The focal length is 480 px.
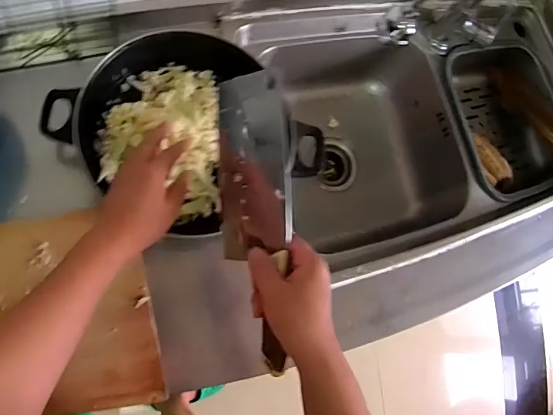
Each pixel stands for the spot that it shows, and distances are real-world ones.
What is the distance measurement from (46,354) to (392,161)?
755 mm

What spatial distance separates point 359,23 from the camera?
77.5 centimetres

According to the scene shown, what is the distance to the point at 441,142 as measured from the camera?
90.2 cm

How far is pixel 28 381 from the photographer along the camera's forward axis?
1.050 feet

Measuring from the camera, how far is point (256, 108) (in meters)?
0.465

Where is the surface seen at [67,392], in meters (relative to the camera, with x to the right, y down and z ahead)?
(-0.250, 0.249, 0.540)

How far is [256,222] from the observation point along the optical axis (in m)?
0.485

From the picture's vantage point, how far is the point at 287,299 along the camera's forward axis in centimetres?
42.7

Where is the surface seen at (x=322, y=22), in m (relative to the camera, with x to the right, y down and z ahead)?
(0.089, -0.308, 0.771)

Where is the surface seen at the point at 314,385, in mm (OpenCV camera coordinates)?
(42, 161, 414)

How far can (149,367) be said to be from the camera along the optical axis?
1.827ft

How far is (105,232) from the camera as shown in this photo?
1.403 ft

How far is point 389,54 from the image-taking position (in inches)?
36.06
